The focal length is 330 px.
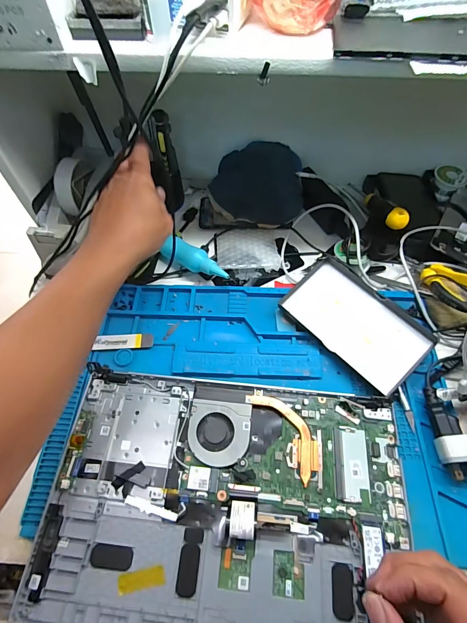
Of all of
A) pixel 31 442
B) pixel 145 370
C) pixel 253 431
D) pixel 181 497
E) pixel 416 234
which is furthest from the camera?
pixel 416 234

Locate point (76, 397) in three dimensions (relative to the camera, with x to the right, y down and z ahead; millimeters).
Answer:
(-193, 105, 405)

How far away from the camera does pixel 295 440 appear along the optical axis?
36.6 centimetres

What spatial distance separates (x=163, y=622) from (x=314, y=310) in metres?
0.358

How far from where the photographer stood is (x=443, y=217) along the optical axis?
1.711 ft

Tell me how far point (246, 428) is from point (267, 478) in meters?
0.055

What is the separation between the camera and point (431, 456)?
0.367 metres

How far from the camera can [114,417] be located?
0.385 metres

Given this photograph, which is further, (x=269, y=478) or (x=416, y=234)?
(x=416, y=234)

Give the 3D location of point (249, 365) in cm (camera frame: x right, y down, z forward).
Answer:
(2.0, 6.9, 42.1)

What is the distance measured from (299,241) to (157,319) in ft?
0.842

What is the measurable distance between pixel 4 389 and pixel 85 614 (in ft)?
0.714

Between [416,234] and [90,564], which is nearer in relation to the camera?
[90,564]

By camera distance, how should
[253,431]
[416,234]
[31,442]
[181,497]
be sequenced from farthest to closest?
[416,234] → [253,431] → [181,497] → [31,442]

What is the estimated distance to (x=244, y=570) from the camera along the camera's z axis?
313mm

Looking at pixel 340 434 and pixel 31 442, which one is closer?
pixel 31 442

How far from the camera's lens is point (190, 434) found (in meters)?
0.369

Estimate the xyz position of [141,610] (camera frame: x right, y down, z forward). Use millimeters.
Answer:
(-83, 270, 299)

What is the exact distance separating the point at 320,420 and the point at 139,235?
286 mm

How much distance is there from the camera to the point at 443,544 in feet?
1.078

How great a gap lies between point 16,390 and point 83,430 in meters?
0.121

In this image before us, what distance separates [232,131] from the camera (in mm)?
577

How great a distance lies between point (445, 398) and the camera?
0.377 metres
